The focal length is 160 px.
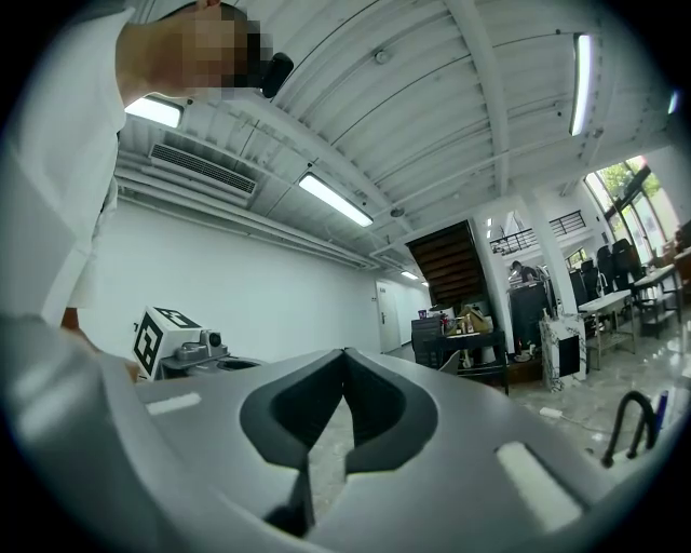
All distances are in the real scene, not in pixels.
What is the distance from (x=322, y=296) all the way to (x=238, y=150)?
2.573 meters

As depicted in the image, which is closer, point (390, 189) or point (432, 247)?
point (390, 189)

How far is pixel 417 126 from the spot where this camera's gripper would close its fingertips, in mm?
2023

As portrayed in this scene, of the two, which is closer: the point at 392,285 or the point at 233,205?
the point at 233,205

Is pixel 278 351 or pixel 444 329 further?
pixel 444 329

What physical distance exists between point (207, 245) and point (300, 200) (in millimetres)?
1440

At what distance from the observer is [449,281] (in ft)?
12.040

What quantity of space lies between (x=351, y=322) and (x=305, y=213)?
2.360 meters

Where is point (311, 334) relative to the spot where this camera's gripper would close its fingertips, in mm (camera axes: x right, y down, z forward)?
(-618, 1037, 2525)

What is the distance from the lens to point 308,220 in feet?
8.814

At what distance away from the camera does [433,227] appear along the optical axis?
2.684 meters

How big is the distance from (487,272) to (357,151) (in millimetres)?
3175

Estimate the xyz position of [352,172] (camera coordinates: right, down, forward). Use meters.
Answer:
(0.048, -1.090, 1.648)

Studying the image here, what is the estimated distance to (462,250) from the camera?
3.068 meters

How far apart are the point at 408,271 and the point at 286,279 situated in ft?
11.455

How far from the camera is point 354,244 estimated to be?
364.2 cm

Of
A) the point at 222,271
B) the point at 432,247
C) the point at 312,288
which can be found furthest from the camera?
the point at 432,247

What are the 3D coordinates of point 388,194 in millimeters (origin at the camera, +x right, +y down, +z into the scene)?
(590, -1113, 2240)

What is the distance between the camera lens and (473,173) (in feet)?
5.808

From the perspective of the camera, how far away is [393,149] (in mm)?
1535

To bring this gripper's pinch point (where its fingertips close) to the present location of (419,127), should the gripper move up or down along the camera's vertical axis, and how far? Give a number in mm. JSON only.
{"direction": "up", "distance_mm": 1507}

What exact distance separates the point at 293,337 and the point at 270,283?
913 mm

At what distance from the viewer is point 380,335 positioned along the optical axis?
4.009m

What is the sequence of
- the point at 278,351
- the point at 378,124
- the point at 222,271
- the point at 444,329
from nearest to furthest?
the point at 378,124
the point at 222,271
the point at 278,351
the point at 444,329

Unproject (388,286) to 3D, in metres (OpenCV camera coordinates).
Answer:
(1.222, 0.500, 4.871)

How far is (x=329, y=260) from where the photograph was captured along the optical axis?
3.450m

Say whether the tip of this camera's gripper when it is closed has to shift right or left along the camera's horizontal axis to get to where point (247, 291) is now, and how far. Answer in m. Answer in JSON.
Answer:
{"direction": "left", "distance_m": 1.399}
